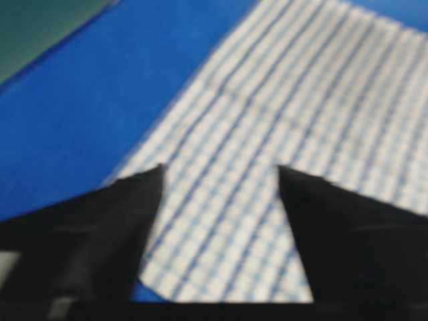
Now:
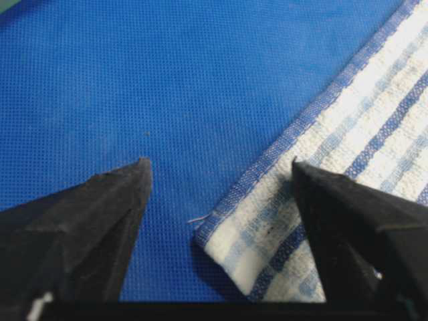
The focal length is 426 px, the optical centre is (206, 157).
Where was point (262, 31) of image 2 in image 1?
[100, 122]
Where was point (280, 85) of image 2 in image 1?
[111, 148]
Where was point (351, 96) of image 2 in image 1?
[150, 148]
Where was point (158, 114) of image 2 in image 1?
[44, 172]
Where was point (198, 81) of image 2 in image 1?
[65, 153]
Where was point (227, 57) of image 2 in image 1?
[81, 138]
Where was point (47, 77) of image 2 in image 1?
out of view
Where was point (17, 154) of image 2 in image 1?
out of view
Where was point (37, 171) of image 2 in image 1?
out of view
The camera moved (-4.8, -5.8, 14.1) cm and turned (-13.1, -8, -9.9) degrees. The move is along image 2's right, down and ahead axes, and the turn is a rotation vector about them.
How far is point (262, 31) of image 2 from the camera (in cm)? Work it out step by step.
Match in image 1: (100, 122)
Lens distortion: small
Without the rotation = (100, 122) rotated by (13.1, 8, 9.9) degrees = (174, 9)
Parallax in x = 174 - 262 = -88 px
Pixels from centre = 174 - 206 = -32 px
Depth = (focal length * move right - pixels from centre * move ahead) / parallax = (426 * (-4.8) - (-32) * 14.1) / (-88) = (-2044.8 - (-451.2)) / (-88) = -1593.6 / (-88) = 18.1 cm
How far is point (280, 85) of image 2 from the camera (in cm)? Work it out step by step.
Match in image 1: (111, 148)
Lens distortion: small
Without the rotation = (111, 148) rotated by (13.1, 8, 9.9) degrees = (181, 38)
Parallax in x = 181 - 280 = -99 px
Pixels from centre = 181 - 206 = -25 px
Depth = (focal length * move right - pixels from centre * move ahead) / parallax = (426 * (-4.8) - (-25) * 14.1) / (-99) = (-2044.8 - (-352.5)) / (-99) = -1692.3 / (-99) = 17.1 cm
